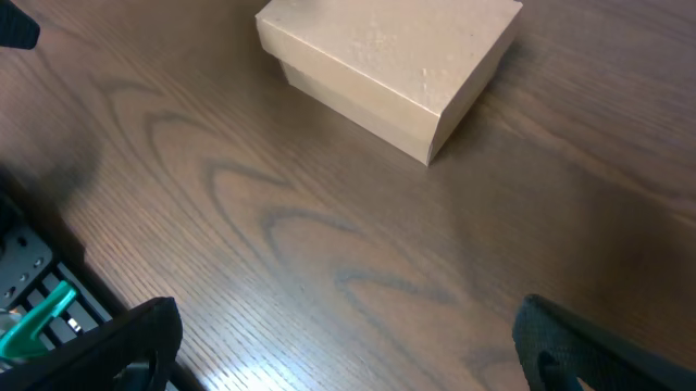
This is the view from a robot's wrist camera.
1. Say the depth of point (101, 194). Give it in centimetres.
Roughly 40.5 centimetres
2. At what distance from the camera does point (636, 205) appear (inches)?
Roughly 12.8 inches
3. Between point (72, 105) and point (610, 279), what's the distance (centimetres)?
Roughly 63.7 centimetres
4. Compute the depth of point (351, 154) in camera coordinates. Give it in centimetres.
Roughly 38.0 centimetres
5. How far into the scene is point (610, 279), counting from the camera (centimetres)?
Roughly 30.9 centimetres
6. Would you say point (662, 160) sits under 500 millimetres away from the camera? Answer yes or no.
Yes
